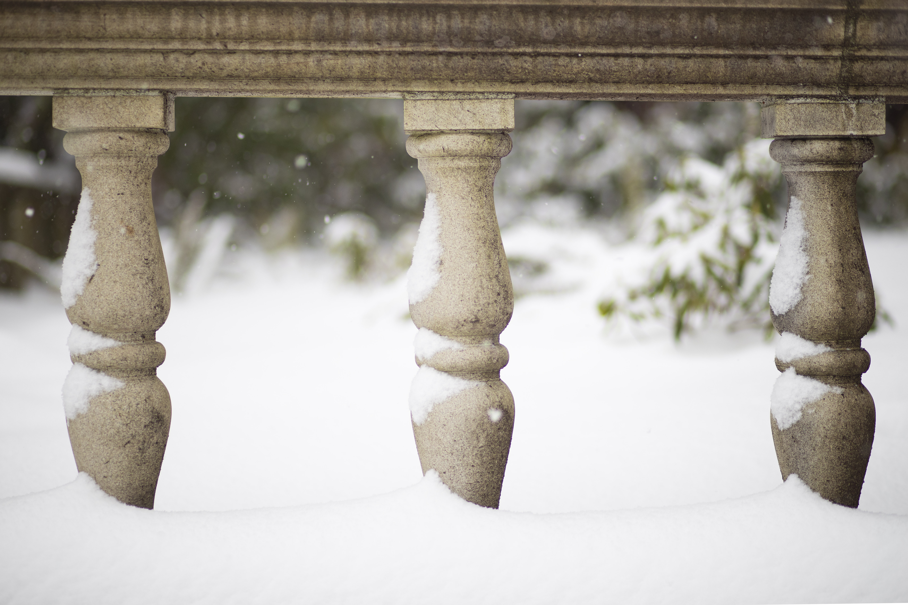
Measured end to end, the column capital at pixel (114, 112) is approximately 15 centimeters.
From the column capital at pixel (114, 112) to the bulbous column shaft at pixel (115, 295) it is 24 centimeters.
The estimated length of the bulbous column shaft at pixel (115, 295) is 52 centimeters.
